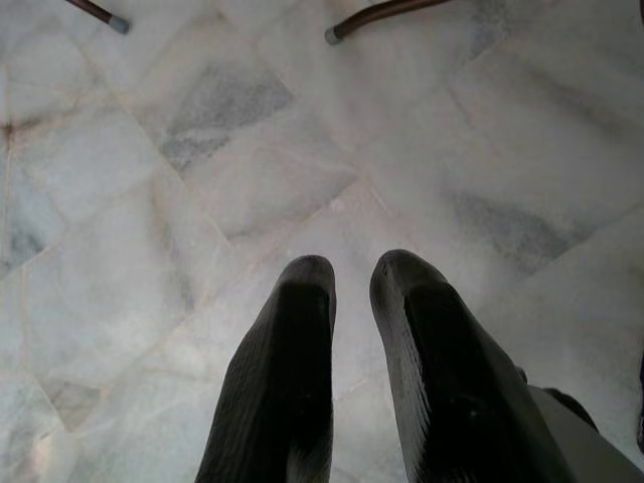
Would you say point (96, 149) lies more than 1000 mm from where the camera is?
no
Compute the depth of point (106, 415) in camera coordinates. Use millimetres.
752 mm
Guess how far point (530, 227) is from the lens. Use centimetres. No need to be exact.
63 cm
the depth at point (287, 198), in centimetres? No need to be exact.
71 cm
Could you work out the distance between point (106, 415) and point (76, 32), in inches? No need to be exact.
30 in
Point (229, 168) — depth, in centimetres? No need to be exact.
74 cm
